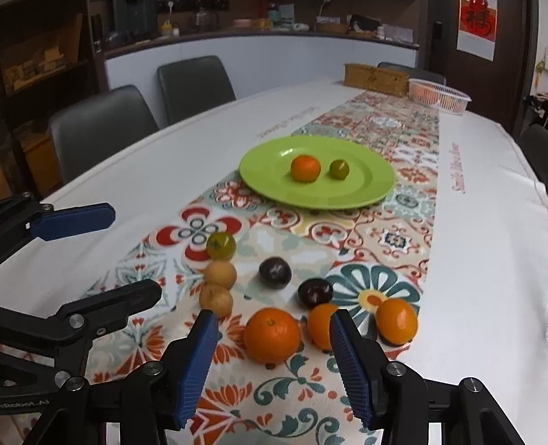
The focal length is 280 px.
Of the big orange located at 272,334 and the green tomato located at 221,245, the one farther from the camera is the green tomato.
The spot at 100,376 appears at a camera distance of 163 mm.
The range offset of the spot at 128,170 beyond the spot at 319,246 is 165 mm.
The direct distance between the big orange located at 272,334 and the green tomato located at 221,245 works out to 107 mm.
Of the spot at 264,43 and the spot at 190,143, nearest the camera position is the spot at 190,143.
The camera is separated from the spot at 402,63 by 1553 mm.
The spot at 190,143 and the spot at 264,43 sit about 1381 mm from each other.
